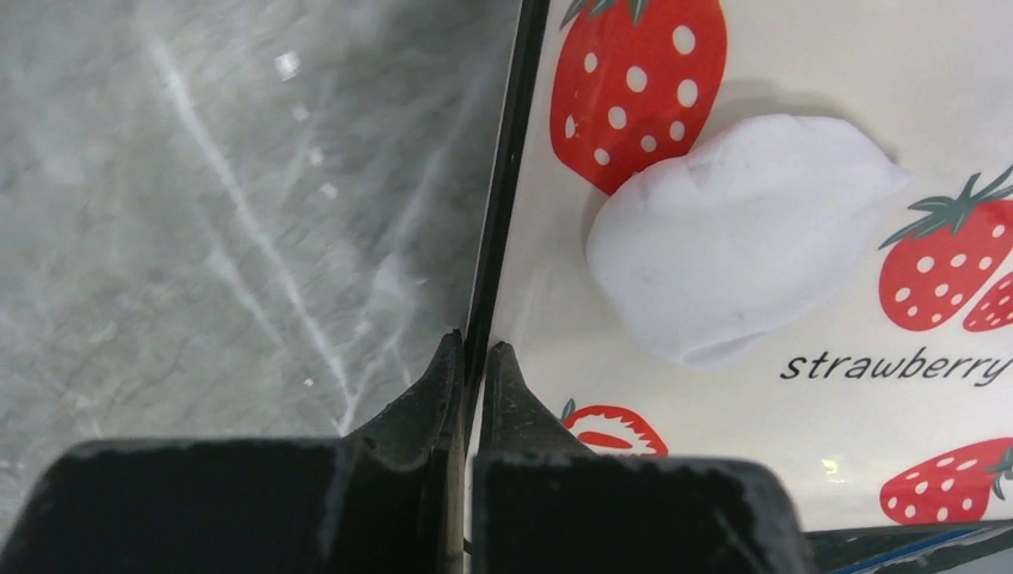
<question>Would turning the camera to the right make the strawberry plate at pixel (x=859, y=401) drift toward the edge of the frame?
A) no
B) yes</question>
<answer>A</answer>
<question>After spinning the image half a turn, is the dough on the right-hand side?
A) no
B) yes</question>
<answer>A</answer>
